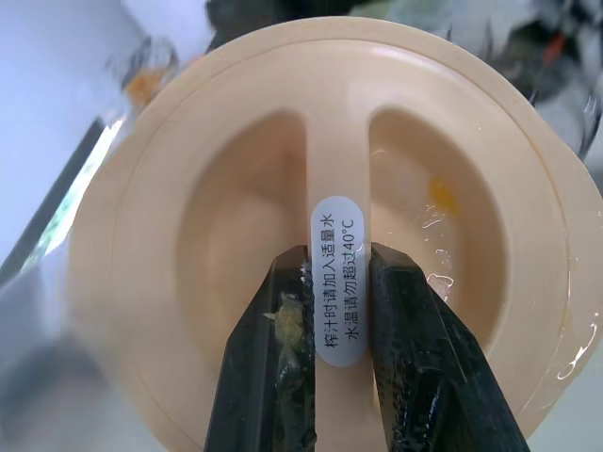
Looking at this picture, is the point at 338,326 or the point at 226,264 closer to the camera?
the point at 338,326

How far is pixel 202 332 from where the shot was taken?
0.104m

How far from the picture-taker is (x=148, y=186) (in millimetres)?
102

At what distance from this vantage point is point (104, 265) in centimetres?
9.8

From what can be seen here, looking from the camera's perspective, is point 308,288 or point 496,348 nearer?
point 308,288

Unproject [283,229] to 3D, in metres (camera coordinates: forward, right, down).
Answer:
(0.118, -0.006, 0.001)

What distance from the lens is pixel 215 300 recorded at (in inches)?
4.43

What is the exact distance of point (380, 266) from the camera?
0.268ft

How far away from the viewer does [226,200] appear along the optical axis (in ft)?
0.378

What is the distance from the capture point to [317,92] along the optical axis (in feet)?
0.339

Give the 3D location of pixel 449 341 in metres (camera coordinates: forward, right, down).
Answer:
(0.065, 0.026, 0.020)

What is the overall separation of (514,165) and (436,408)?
75 millimetres

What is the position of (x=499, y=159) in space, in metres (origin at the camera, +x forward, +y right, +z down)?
(0.105, 0.056, -0.019)

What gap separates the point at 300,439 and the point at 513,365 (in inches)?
2.52

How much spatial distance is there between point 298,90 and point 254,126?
1.6 centimetres

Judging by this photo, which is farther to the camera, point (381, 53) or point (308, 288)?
point (381, 53)

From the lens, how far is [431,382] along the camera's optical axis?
61 millimetres

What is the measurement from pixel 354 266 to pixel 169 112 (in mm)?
67

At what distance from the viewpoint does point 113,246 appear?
9.9 cm

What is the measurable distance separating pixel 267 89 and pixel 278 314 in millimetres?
66

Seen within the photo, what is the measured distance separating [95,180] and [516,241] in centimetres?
11.9
